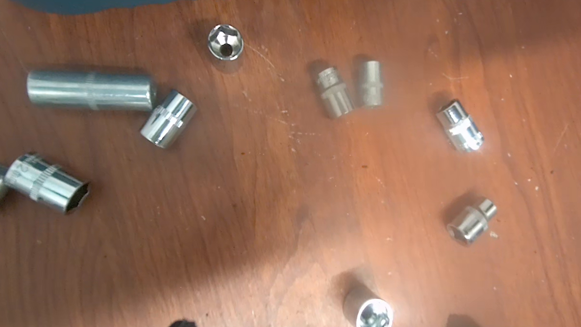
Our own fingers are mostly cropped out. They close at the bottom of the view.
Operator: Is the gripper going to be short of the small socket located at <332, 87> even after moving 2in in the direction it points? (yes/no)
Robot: yes
